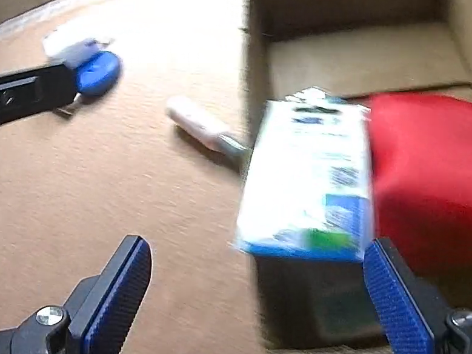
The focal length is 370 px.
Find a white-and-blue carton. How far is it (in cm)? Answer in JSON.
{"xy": [308, 183], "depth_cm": 17.3}
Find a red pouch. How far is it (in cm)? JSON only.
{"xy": [454, 172], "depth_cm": 16.3}
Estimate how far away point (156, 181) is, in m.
0.267
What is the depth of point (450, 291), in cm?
18.1
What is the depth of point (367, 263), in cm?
11.1
